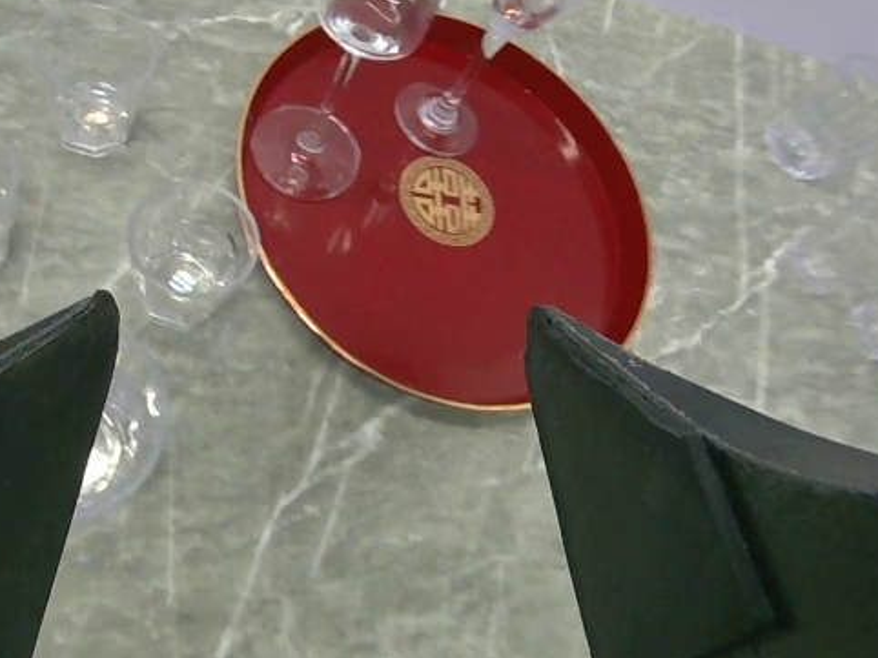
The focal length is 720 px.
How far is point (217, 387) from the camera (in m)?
0.392
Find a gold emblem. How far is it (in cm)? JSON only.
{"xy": [445, 195], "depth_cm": 49.7}
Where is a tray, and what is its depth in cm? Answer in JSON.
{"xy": [416, 272], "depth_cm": 46.1}
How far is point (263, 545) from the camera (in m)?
0.364
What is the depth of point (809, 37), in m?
0.727
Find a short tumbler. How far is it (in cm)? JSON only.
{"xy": [193, 237], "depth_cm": 42.6}
